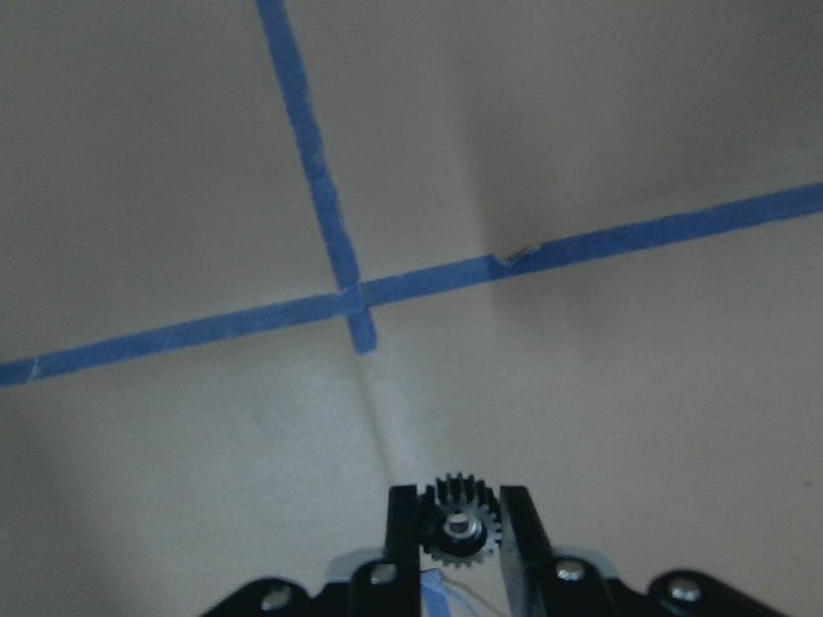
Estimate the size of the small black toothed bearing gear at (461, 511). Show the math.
Real span ≈ 2.1 cm
Opposite edges: (461, 474), (461, 564)
Span in pixels = 564 - 474 = 90 px
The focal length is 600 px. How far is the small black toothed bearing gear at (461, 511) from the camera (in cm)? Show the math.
Distance from the camera = focal length · real span / span in pixels = 600 · 2.1 / 90 = 14.0 cm
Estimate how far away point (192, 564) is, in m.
0.266
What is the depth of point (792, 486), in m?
0.229
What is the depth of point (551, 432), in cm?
23.2
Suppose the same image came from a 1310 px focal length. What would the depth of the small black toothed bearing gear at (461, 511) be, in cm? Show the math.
Distance from the camera = focal length · real span / span in pixels = 1310 · 2.1 / 90 = 30.6 cm
